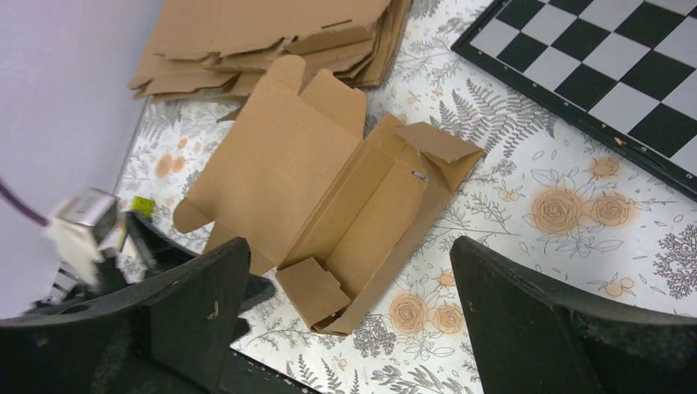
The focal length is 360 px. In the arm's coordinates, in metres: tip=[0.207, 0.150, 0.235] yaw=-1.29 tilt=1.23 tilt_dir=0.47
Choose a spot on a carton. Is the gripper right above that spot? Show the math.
Carton: at (332, 199)
Going straight down, the gripper lands at: (465, 282)
Gap right in the picture ≈ -0.123 m
Gap up in the picture ≈ 0.092 m
Picture right, in the arm's axes = (cos(yaw), sin(yaw)) = (cos(-1.29), sin(-1.29)) = (0.277, -0.961)
Picture up, in the arm's axes = (-sin(yaw), cos(yaw)) = (0.961, 0.277)
Move = gap right × picture right + gap up × picture up = -0.123 × (0.277, -0.961) + 0.092 × (0.961, 0.277) = (0.054, 0.144) m
Goal = tip + move = (0.207, 0.150) + (0.054, 0.144) = (0.261, 0.294) m
Length of the move = √(0.054² + 0.144²) = 0.154 m
Lined up (within 0.02 m)? 0.154 ≥ 0.02, so no
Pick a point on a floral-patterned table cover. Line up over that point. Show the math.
Floral-patterned table cover: at (557, 203)
Going straight down, the gripper lands at: (465, 282)
Gap right in the picture ≈ 0.089 m
Gap up in the picture ≈ 0.068 m
Picture right, in the arm's axes = (cos(yaw), sin(yaw)) = (cos(-1.29), sin(-1.29)) = (0.277, -0.961)
Picture up, in the arm's axes = (-sin(yaw), cos(yaw)) = (0.961, 0.277)
Move = gap right × picture right + gap up × picture up = 0.089 × (0.277, -0.961) + 0.068 × (0.961, 0.277) = (0.090, -0.067) m
Goal = tip + move = (0.207, 0.150) + (0.090, -0.067) = (0.297, 0.083) m
Length of the move = √(0.090² + (-0.067)²) = 0.112 m
Already lined up (within 0.02 m)? 0.112 ≥ 0.02, so no
